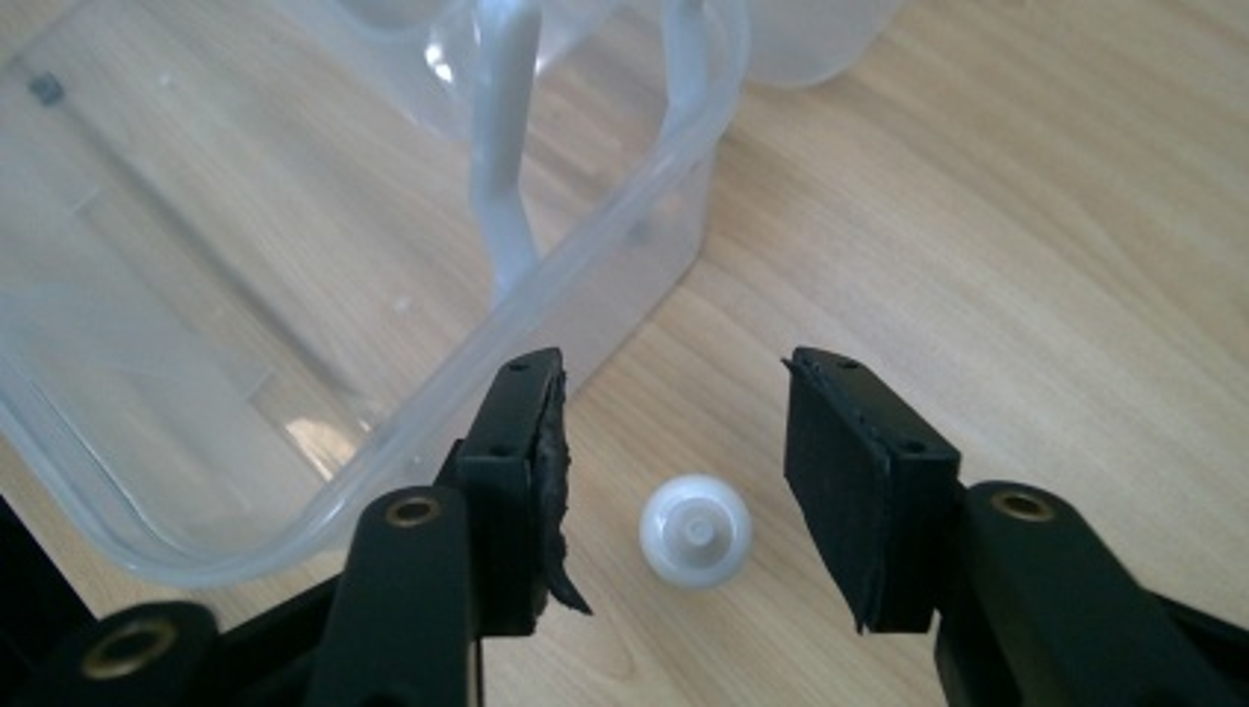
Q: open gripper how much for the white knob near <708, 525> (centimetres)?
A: 2.9
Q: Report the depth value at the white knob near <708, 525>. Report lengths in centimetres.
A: 16.8
